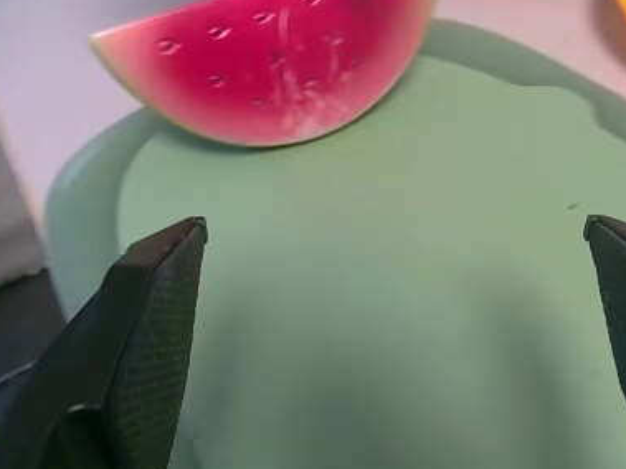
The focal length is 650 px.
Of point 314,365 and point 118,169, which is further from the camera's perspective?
point 118,169

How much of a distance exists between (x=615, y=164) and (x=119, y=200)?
191mm

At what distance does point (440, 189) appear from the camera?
0.24m

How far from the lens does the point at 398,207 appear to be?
0.780 ft

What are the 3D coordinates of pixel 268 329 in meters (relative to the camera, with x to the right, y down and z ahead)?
(-0.014, 0.030, 0.207)

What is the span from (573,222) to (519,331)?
0.05 metres

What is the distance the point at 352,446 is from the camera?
0.18 metres

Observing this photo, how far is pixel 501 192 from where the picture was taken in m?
0.24

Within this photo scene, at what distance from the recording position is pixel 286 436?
180mm

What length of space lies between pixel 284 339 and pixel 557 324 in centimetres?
8.3

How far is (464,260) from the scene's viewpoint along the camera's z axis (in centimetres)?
21.7

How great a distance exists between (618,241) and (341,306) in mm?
110

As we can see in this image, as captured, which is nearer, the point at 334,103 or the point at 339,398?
the point at 339,398

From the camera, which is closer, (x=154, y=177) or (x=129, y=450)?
(x=129, y=450)

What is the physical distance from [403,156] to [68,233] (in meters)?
0.13

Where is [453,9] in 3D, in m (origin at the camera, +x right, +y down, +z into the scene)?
(0.075, -0.120, 0.337)

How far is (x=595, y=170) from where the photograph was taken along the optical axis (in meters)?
0.24

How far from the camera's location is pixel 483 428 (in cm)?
17.5

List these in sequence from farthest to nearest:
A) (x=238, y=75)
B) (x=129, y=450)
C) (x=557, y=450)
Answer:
(x=238, y=75)
(x=557, y=450)
(x=129, y=450)

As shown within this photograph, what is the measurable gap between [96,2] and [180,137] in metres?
0.16

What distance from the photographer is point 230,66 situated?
0.783ft

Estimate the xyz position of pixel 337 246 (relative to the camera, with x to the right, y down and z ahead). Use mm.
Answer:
(9, 4, 228)

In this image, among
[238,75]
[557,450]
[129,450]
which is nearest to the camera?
[129,450]
